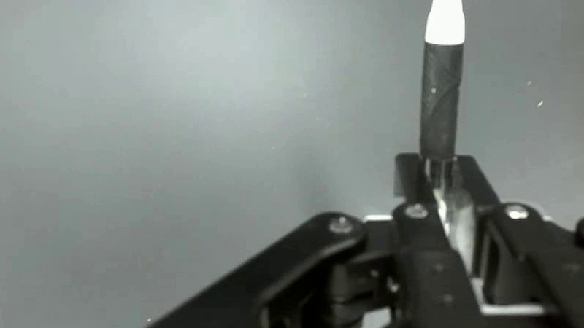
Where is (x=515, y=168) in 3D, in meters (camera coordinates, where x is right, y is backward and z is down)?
(0.123, -0.285, 0.003)

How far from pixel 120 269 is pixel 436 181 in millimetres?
186

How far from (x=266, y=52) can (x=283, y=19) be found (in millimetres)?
21

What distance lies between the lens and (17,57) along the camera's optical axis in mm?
294

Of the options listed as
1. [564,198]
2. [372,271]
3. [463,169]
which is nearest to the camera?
[372,271]

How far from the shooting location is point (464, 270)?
9.7cm

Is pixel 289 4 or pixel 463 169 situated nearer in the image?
pixel 463 169

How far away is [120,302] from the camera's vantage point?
0.940 ft

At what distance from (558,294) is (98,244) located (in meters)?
0.25

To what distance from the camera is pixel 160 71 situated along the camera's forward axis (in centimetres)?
29.2

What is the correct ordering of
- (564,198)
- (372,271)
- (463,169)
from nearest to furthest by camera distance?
1. (372,271)
2. (463,169)
3. (564,198)

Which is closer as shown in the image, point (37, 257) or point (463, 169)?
point (463, 169)

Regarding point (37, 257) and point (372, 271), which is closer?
point (372, 271)

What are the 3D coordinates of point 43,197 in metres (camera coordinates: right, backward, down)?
(-0.127, -0.290, 0.017)

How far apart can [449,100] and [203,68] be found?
0.17 m

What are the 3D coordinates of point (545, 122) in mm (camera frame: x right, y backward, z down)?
(141, -286, -23)

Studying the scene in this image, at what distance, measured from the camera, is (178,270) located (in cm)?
28.7

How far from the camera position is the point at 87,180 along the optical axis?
29.0 centimetres

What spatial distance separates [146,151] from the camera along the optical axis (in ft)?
0.95

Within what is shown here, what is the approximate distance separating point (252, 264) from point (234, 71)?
197 millimetres

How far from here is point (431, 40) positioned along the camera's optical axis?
0.15 meters

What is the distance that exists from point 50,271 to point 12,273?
0.059ft

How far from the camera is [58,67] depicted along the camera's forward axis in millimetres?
294
